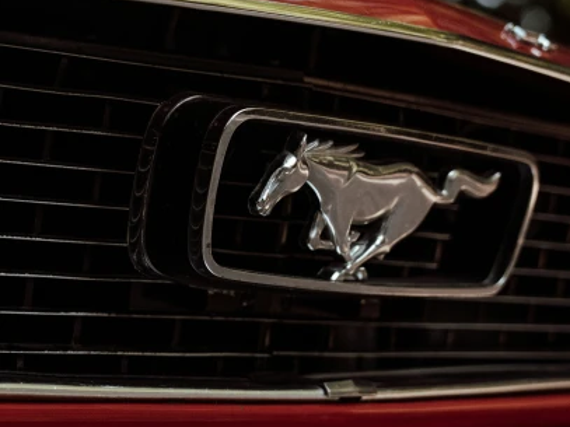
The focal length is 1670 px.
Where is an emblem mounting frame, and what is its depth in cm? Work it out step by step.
Position in the image: (199, 184)
Endpoints: (135, 186), (530, 217)
Size in pixels = sqrt((530 - 135)^2 + (217 - 186)^2) = 396 px
Physical size ≈ 31.5 cm
Depth = focal length * physical size / size in pixels = 1670 * 31.5 / 396 = 132.8 cm
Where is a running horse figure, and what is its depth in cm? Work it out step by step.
Position in the image: (360, 198)
Endpoints: (254, 195), (492, 192)
Size in pixels = sqrt((492 - 254)^2 + (195 - 192)^2) = 238 px
Physical size ≈ 19.8 cm
Depth = focal length * physical size / size in pixels = 1670 * 19.8 / 238 = 138.9 cm
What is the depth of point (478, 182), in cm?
147.9
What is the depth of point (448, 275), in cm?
152.1
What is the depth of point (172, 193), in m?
1.334
